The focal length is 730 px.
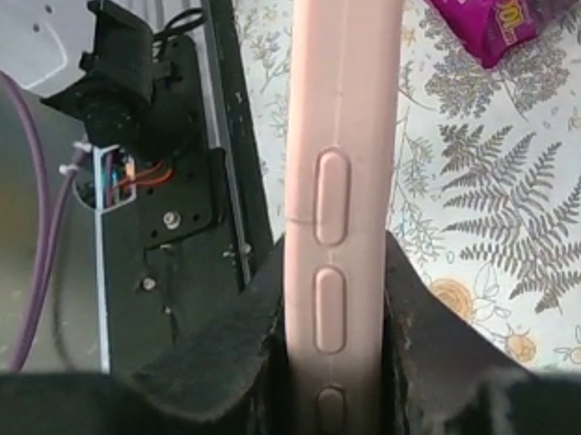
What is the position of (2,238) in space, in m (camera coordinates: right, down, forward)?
(-0.265, 0.019, 0.697)

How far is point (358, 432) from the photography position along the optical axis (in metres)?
0.093

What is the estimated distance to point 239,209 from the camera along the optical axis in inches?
23.47

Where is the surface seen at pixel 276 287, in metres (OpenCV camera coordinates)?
(-0.002, 0.010, 0.110)

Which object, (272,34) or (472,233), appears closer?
(472,233)

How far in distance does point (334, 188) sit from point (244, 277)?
49.7 centimetres

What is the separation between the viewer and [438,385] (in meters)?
0.073

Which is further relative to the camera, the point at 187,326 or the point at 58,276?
the point at 58,276

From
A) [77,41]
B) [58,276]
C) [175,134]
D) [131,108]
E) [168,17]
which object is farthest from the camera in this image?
[168,17]

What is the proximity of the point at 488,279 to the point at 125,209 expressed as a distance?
31.8cm

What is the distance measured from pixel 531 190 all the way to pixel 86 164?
15.84 inches

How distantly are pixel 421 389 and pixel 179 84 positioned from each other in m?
0.615

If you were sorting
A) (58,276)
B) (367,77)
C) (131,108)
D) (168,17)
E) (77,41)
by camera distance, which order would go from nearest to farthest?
(367,77) < (77,41) < (131,108) < (58,276) < (168,17)

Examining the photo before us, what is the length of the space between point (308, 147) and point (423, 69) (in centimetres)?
50.2

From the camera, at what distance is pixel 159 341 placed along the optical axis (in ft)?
1.901

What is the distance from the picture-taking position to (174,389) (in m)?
0.074

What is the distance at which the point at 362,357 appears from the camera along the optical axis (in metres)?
0.090

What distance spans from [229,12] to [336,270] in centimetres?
62.3

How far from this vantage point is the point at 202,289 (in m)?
0.580

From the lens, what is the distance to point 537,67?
0.519 metres

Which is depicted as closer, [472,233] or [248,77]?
[472,233]

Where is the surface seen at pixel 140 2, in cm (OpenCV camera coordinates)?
(-15.0, -21.6, 72.6)

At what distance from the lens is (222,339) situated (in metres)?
0.091
